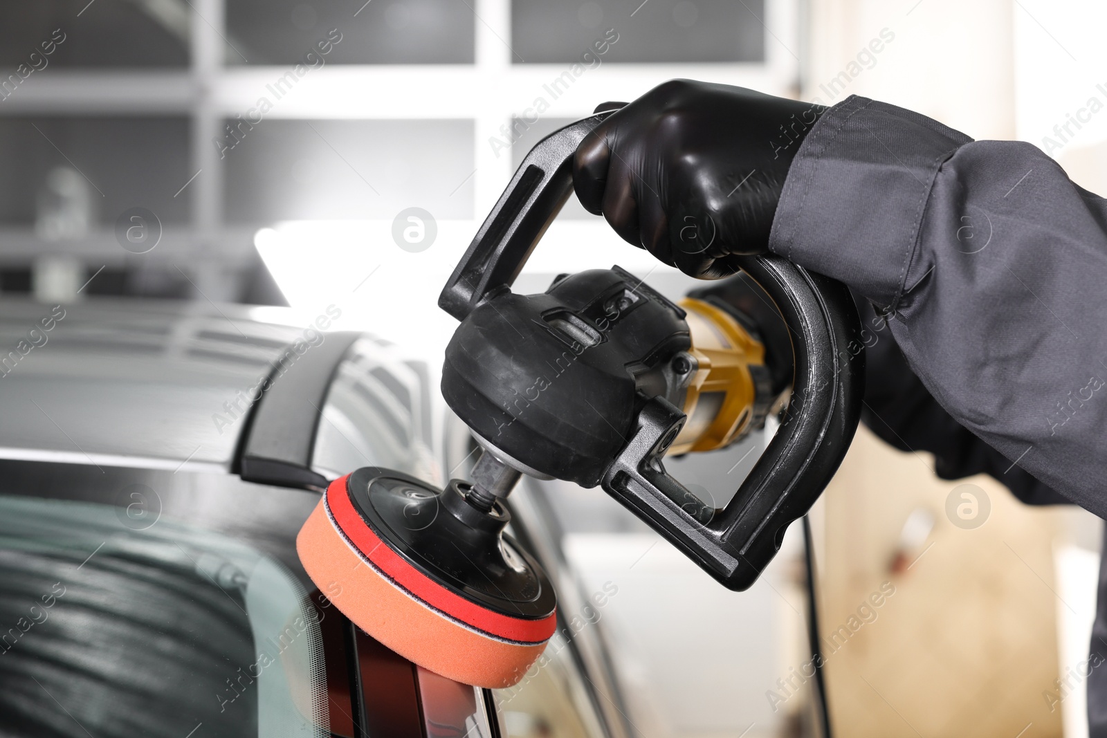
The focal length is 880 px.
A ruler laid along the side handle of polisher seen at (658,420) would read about 23.0 cm.
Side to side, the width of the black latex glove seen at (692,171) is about 10.9 cm.
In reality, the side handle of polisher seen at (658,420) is 15.7 cm wide.
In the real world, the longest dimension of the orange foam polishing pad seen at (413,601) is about 14.0 cm.
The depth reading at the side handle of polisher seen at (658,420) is 46.0 cm.
